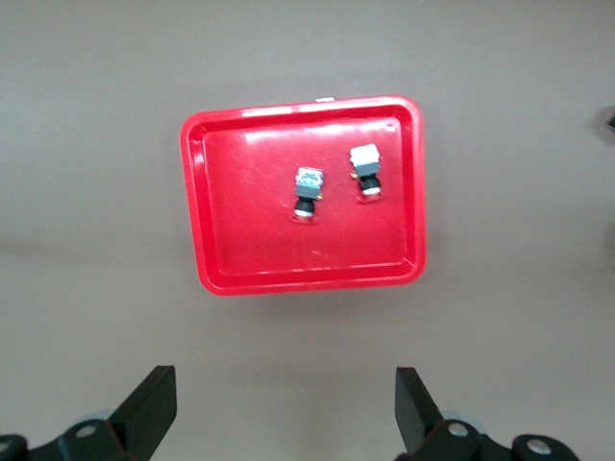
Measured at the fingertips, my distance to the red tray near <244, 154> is 43 cm.
